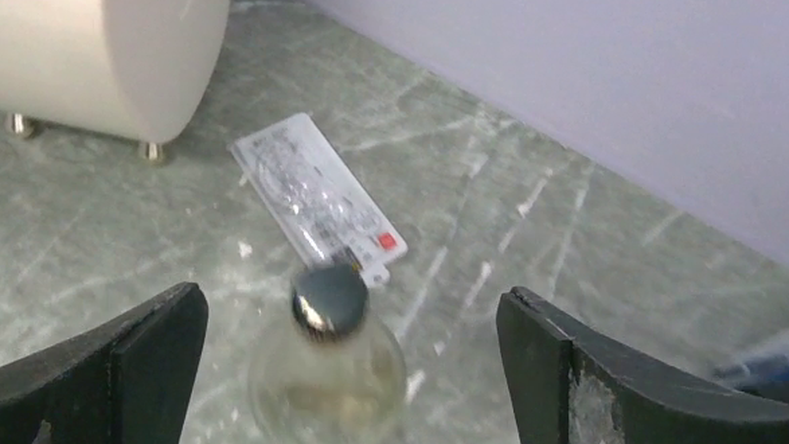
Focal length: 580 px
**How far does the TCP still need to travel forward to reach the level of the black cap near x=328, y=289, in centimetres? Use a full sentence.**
Moving straight along its axis, the tool tip reaches the level of the black cap near x=328, y=289 after 3.7 centimetres.

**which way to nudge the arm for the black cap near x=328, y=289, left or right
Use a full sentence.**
To reach the black cap near x=328, y=289, the hand has to go left.

